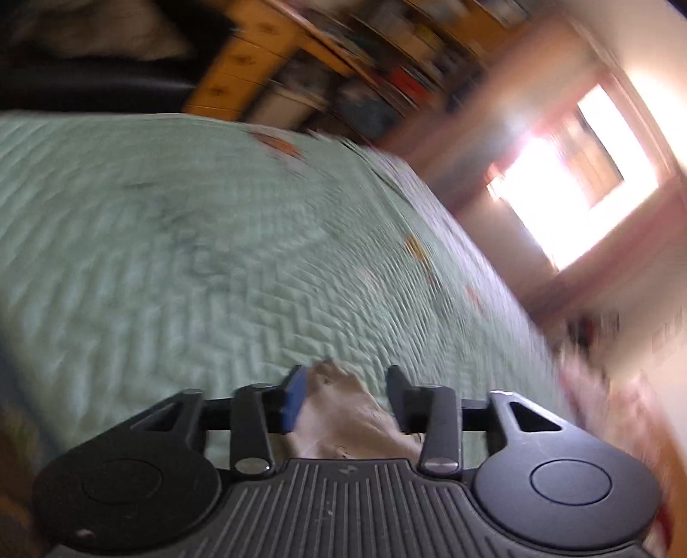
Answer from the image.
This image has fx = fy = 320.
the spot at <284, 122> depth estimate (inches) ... 70.4
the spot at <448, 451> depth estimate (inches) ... 2.5
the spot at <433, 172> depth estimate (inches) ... 85.9
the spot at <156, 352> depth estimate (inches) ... 5.8
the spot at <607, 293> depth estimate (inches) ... 85.4
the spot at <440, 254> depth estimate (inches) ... 32.2
